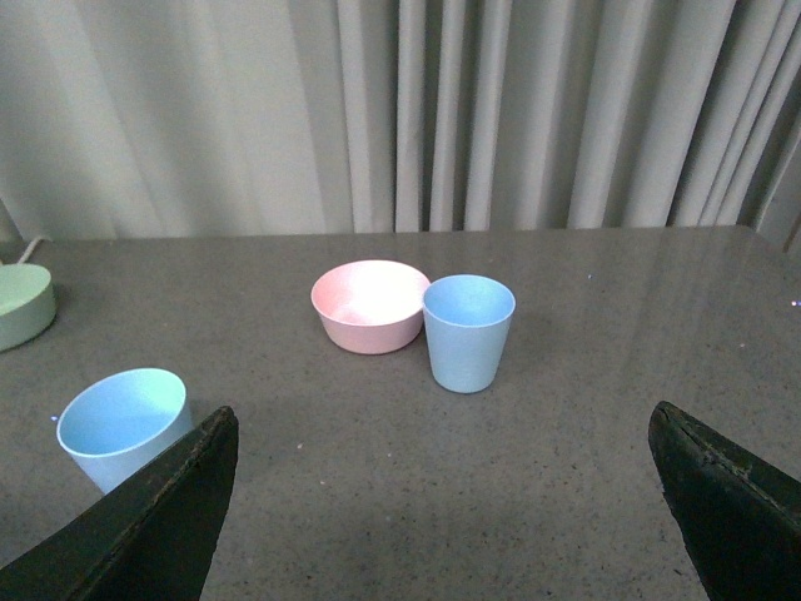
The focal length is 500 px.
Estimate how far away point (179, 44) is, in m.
0.588
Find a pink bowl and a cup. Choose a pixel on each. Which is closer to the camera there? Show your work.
Pink bowl: at (368, 301), depth ≈ 55.1 cm
Cup: at (468, 309), depth ≈ 45.8 cm
Comparison: 45.8 < 55.1
Answer: cup
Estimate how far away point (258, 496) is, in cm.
35.3
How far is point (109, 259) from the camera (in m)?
0.667
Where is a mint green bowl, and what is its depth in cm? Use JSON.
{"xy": [26, 284], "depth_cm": 56.1}
